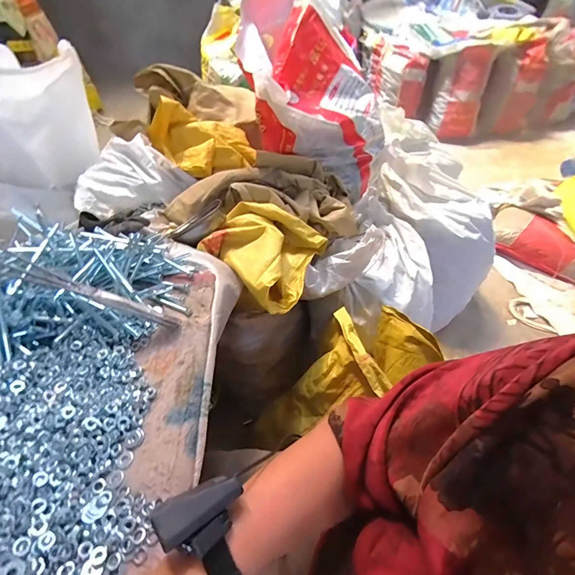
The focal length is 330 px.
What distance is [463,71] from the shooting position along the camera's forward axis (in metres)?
2.061

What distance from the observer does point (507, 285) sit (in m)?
1.379

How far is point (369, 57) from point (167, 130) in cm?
196.8

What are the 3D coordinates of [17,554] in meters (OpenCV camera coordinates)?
(-0.244, 0.241, 0.300)

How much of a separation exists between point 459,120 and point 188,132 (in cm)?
232.8

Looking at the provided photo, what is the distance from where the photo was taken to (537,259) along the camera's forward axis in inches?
56.02

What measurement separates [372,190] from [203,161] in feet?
1.357

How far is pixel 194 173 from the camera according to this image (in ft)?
2.625

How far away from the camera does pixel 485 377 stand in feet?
0.697

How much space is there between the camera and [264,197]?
0.722 m

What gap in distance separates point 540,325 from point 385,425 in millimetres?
1271

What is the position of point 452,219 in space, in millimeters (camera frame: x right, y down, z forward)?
(502, -206, 1008)

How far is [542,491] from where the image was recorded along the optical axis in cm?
16.3

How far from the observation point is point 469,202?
1041 mm

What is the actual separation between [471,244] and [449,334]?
1.107 feet

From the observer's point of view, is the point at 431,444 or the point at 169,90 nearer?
the point at 431,444

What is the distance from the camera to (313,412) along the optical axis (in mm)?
720

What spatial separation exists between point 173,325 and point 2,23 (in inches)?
92.39

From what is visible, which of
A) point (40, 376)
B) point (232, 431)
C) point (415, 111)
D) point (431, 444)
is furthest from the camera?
point (415, 111)

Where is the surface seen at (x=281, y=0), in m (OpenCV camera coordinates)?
(-0.013, -0.675, 0.780)

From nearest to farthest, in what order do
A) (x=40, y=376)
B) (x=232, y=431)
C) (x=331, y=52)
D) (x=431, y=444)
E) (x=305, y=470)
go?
(x=431, y=444) < (x=305, y=470) < (x=40, y=376) < (x=331, y=52) < (x=232, y=431)

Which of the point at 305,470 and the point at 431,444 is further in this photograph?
the point at 305,470
